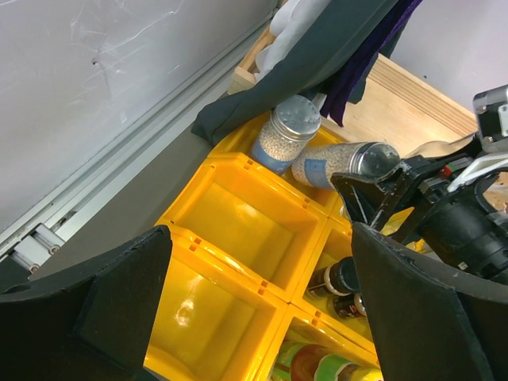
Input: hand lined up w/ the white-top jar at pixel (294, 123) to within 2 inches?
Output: no
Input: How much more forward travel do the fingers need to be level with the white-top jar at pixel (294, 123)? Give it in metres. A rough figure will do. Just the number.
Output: 0.20
